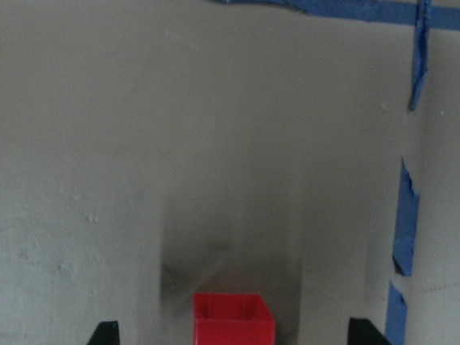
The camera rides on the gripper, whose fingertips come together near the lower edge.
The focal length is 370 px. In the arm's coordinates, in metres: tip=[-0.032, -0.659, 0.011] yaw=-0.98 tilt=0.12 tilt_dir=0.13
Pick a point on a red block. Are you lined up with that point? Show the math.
Red block: pixel (235, 326)
Spot straight below the gripper: (231, 328)
Offset right in the picture ≈ 0.000 m
Offset up in the picture ≈ 0.007 m
Picture right, in the arm's axes = (cos(yaw), sin(yaw)) = (cos(-0.98), sin(-0.98)) = (0.557, -0.830)
Picture up, in the arm's axes = (-sin(yaw), cos(yaw)) = (0.830, 0.557)
Move = offset right × picture right + offset up × picture up = 0.000 × (0.557, -0.830) + 0.007 × (0.830, 0.557) = (0.006, 0.004) m
New position = tip + move = (-0.032, -0.659) + (0.006, 0.004) = (-0.026, -0.655) m
Length of the move = √(0.006² + 0.004²) = 0.007 m
Lined up (within 0.02 m)? 0.007 < 0.02, so yes
